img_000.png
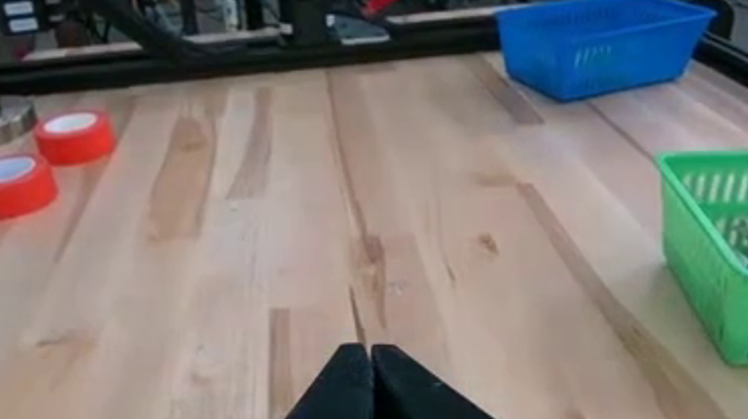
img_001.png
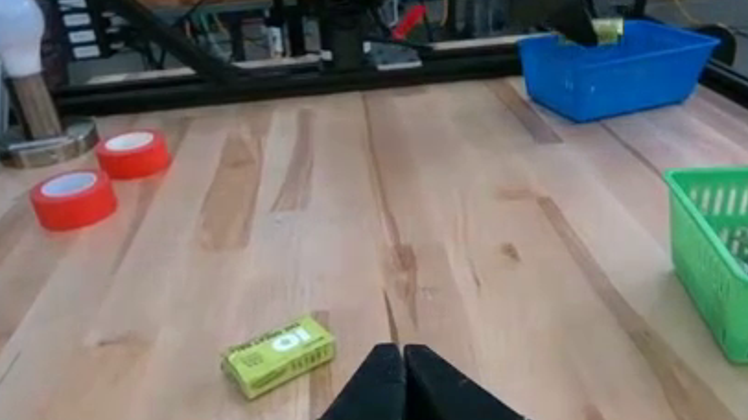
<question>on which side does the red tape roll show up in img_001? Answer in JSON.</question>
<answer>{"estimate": "left"}</answer>
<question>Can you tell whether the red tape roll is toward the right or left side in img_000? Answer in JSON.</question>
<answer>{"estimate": "left"}</answer>
